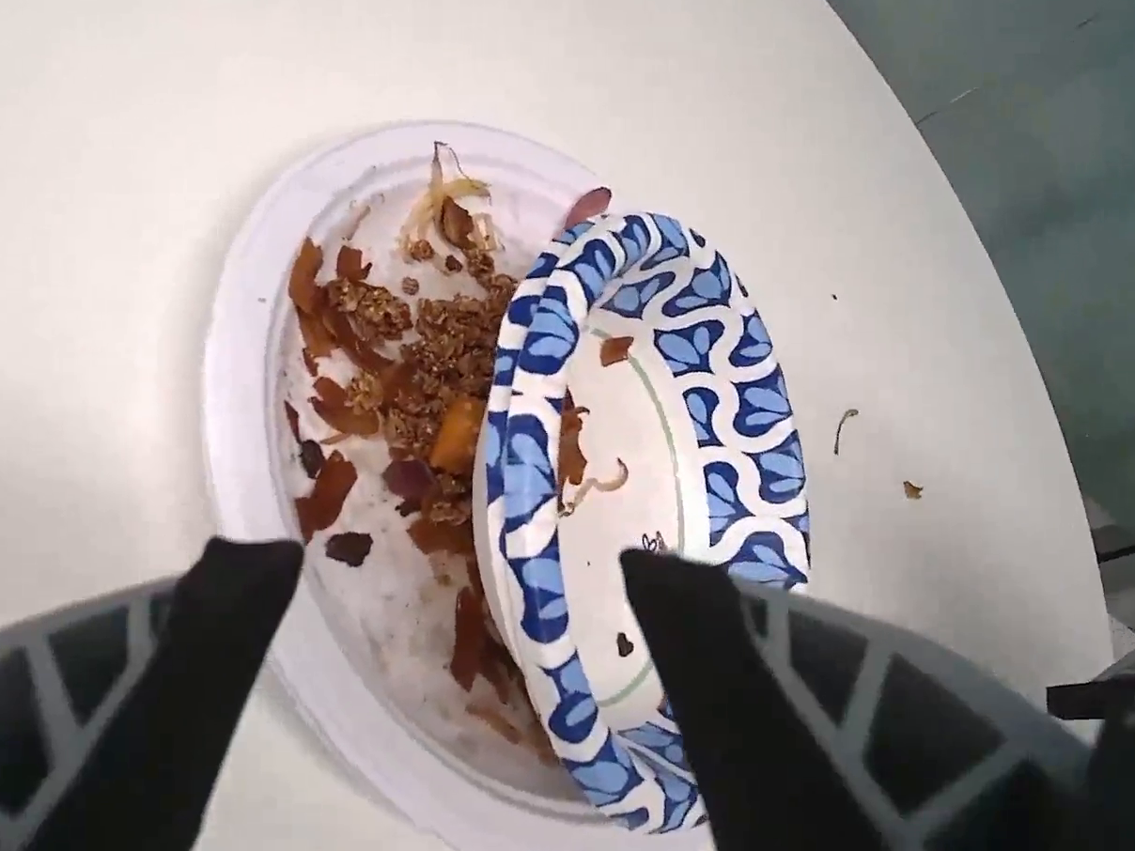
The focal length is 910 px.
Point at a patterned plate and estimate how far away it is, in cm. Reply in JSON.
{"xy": [635, 324], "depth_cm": 31.7}
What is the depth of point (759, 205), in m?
0.53
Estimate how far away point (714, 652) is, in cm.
9.5
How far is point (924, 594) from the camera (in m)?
0.47
